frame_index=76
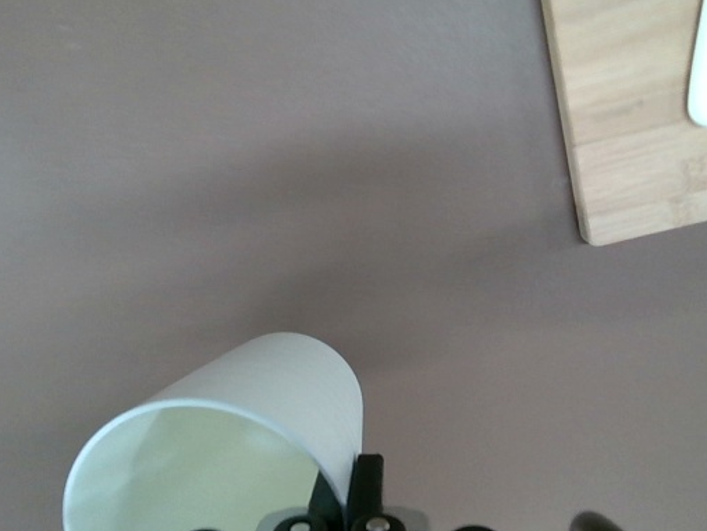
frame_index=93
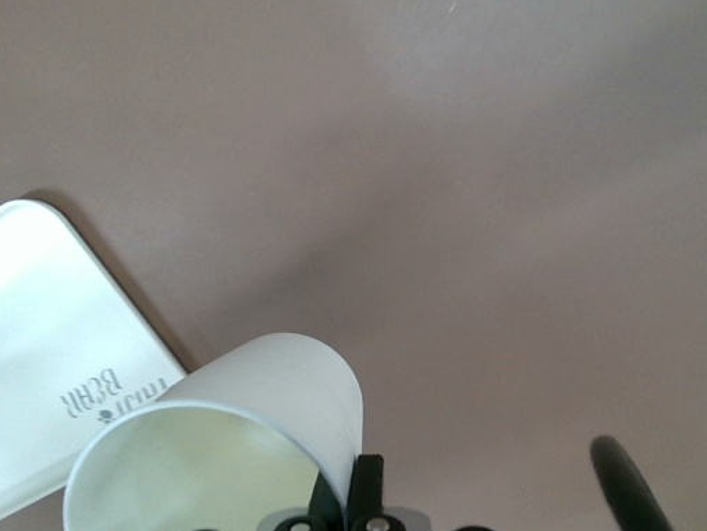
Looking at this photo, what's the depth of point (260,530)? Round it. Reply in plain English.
Point (260,530) appears at a camera distance of 0.13 m.

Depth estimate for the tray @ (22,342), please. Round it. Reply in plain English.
The camera is separated from the tray @ (22,342) by 0.47 m.

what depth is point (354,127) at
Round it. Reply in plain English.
The camera depth at point (354,127) is 0.38 m.

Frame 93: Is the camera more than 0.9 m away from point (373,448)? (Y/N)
N

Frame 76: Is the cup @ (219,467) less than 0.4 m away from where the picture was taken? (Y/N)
Y

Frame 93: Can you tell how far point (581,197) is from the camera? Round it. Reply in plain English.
Measured from the camera, point (581,197) is 0.37 m away.

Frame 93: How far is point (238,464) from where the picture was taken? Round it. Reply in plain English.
The range from the camera to point (238,464) is 0.19 m.

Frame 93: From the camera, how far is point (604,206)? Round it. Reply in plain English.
Point (604,206) is at a depth of 0.37 m.

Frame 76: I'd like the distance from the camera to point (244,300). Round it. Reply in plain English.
Seen from the camera, point (244,300) lies at a depth of 0.33 m.

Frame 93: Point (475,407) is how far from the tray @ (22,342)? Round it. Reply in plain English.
The actual distance between the tray @ (22,342) and point (475,407) is close to 0.38 m.

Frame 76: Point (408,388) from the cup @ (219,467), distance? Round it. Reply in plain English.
The segment joining point (408,388) and the cup @ (219,467) has a length of 0.16 m.

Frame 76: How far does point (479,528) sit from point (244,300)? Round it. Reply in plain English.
The actual distance between point (244,300) and point (479,528) is close to 0.24 m.

